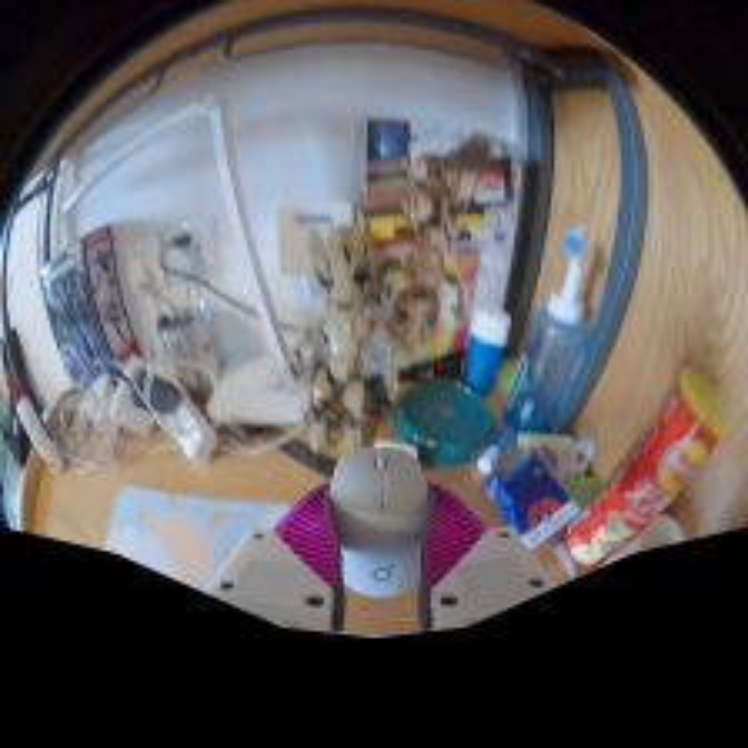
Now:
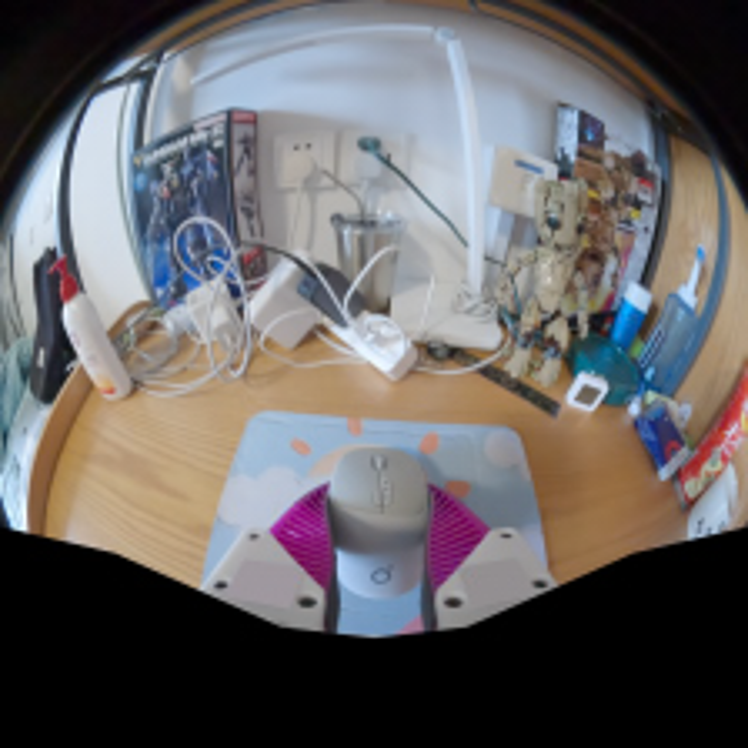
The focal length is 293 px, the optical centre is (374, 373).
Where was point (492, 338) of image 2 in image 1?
[297, 412]
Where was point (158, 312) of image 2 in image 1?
[75, 401]
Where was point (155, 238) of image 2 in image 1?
[63, 342]
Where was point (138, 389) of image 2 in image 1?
[67, 465]
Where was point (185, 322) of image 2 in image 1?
[91, 411]
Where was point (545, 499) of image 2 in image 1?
hidden
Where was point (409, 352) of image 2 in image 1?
[207, 438]
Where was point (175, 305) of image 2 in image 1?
[83, 396]
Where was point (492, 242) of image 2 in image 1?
[308, 305]
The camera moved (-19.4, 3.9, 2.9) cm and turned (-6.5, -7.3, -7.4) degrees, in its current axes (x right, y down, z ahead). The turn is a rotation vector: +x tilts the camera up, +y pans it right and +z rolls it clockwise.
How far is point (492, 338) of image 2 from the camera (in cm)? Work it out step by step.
In image 1: (297, 412)
Lens distortion: too large to triangulate
Depth ≈ 32.8 cm
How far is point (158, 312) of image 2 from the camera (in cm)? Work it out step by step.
In image 1: (75, 401)
Lens distortion: too large to triangulate
Depth ≈ 37.2 cm
